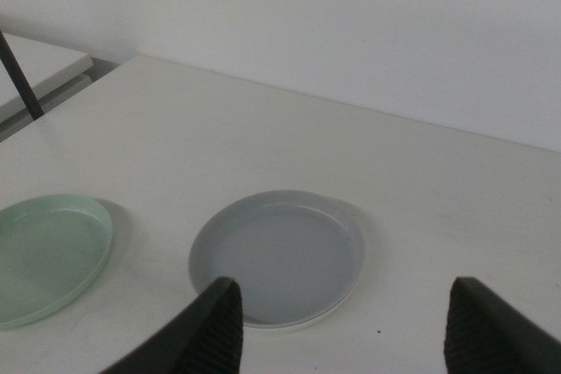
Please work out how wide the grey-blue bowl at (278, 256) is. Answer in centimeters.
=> ~18.3 cm
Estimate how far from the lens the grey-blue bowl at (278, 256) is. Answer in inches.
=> ~20.8 in
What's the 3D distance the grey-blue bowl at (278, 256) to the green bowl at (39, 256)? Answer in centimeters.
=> ~27.8 cm
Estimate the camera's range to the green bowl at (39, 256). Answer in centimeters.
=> ~56.3 cm
